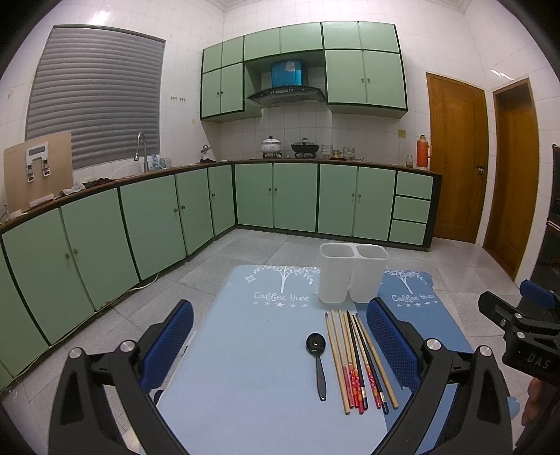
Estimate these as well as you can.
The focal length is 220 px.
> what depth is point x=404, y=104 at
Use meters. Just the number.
1.46
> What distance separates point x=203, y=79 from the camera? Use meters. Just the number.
2.03
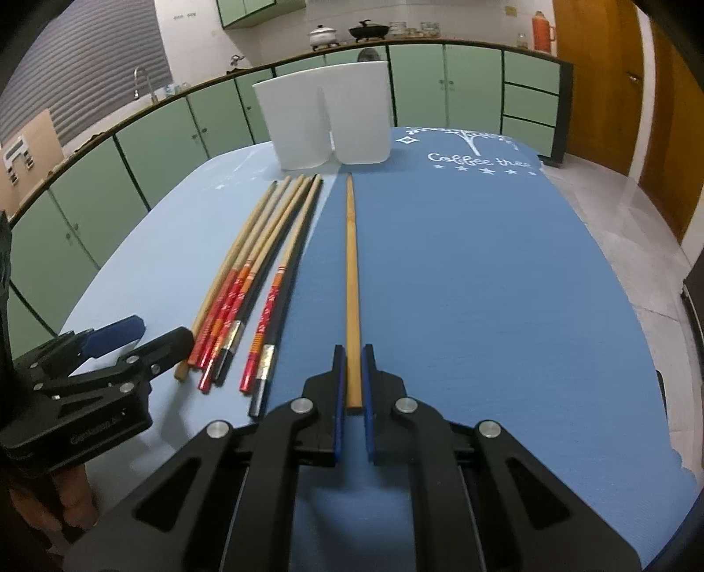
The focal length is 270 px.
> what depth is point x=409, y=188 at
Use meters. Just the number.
0.24
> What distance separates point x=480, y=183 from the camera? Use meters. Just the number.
0.23
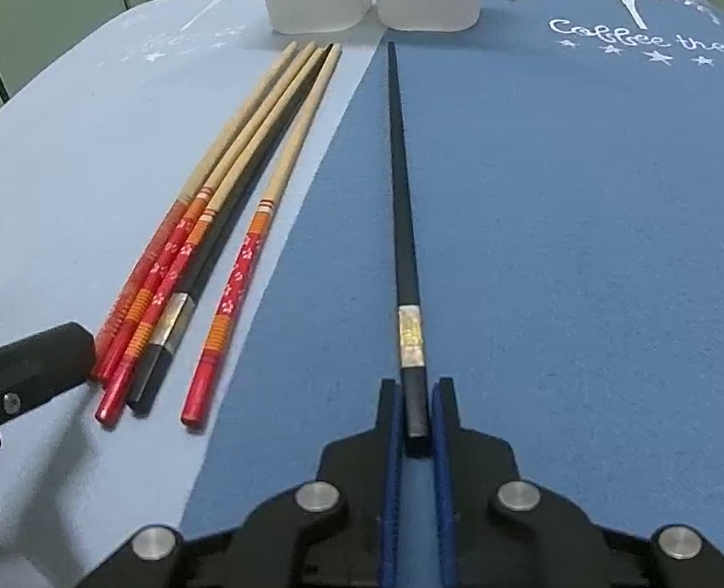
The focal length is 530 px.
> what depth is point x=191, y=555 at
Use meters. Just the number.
0.07
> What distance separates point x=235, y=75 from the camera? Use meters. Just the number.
0.28
